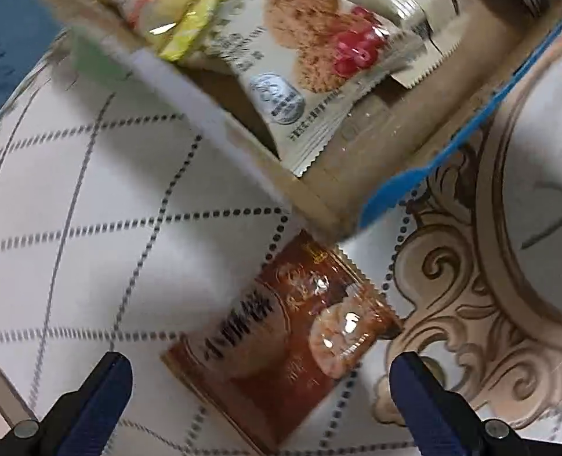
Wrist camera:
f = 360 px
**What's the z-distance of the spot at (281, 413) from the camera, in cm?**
Roughly 14.0 centimeters from the viewpoint.

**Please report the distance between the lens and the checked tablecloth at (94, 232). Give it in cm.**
Roughly 16.5 centimeters from the viewpoint.

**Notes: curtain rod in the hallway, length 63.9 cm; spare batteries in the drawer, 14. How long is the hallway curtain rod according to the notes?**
The hallway curtain rod is 63.9 cm long.

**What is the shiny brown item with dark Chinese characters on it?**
A wrapped biscuit packet

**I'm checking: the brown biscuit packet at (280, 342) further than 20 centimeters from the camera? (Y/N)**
N

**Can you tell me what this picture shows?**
A brown snack packet lies on a white patterned cloth beside an open cardboard box holding more wrapped snacks, with two dark gripper fingertips at the bottom.

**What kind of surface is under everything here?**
A white patterned tablecloth

